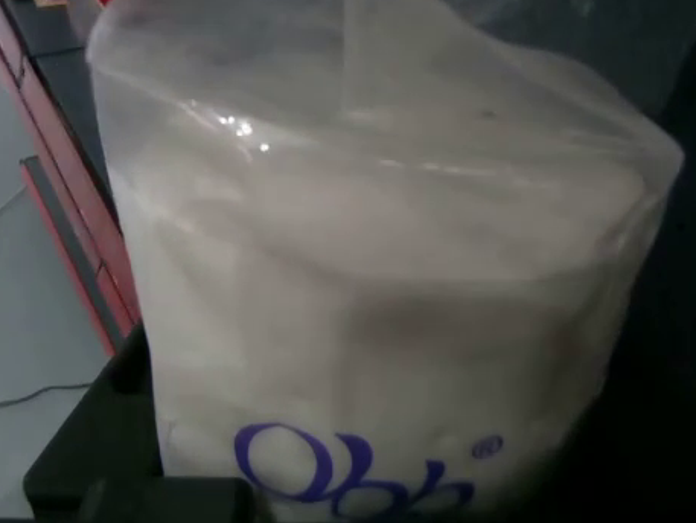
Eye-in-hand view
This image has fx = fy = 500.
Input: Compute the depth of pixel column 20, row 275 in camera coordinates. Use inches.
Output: Approx. 49.1in
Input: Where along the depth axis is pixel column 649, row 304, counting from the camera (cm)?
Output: Approx. 38.6cm
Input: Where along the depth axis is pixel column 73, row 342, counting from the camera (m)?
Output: Approx. 1.222m
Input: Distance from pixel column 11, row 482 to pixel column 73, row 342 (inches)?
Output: Approx. 13.0in
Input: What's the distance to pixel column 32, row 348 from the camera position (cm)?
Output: Approx. 118.1cm
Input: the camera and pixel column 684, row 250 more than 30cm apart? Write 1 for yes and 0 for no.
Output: 1
